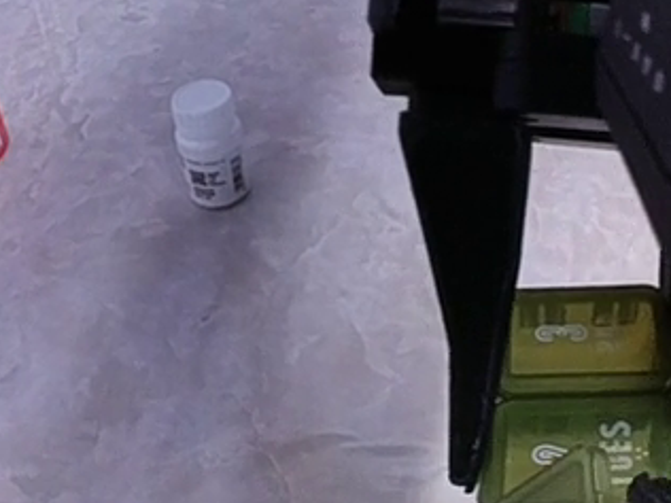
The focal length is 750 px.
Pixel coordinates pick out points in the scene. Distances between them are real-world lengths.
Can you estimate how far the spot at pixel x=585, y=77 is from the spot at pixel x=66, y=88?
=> The distance of the spot at pixel x=66, y=88 from the spot at pixel x=585, y=77 is about 419 millimeters.
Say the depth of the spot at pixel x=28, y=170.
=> The spot at pixel x=28, y=170 is at a depth of 405 millimeters.
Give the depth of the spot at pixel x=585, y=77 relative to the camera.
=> The spot at pixel x=585, y=77 appears at a camera distance of 115 millimeters.
